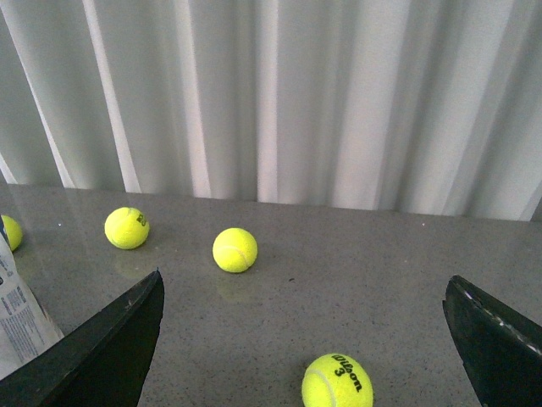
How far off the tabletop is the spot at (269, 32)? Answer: 32.2 centimeters
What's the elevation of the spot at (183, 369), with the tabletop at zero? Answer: 0.0 centimeters
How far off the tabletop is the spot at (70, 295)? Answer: 0.0 centimeters
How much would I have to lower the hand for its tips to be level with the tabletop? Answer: 28.4 centimeters
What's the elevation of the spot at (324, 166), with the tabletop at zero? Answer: 8.2 centimeters
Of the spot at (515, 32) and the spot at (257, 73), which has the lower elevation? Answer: the spot at (257, 73)
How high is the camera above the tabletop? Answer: 35.4 centimeters
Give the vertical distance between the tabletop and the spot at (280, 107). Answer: 20.3 centimeters
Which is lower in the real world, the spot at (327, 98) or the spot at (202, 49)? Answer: the spot at (327, 98)
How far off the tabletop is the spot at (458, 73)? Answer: 27.0 centimeters
